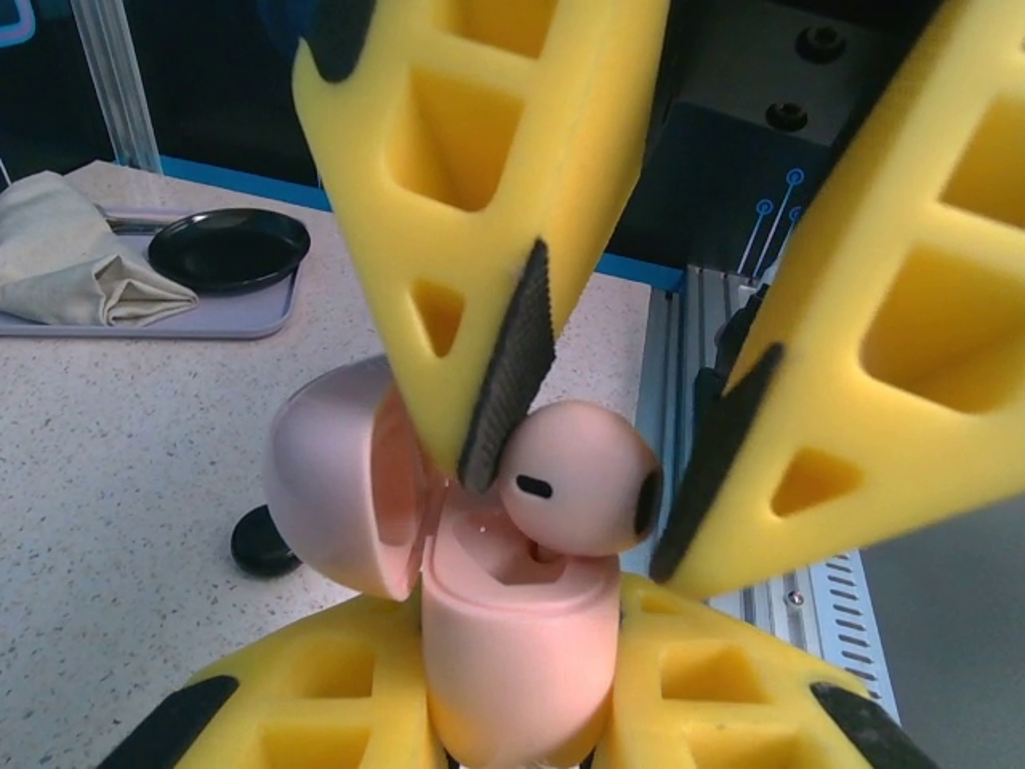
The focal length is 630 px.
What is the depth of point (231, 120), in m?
0.78
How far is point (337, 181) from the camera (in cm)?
5.3
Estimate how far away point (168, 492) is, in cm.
41.2
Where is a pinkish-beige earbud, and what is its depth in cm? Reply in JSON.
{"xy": [577, 478], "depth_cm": 5.9}
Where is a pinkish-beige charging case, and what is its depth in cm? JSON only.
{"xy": [513, 627], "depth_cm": 5.3}
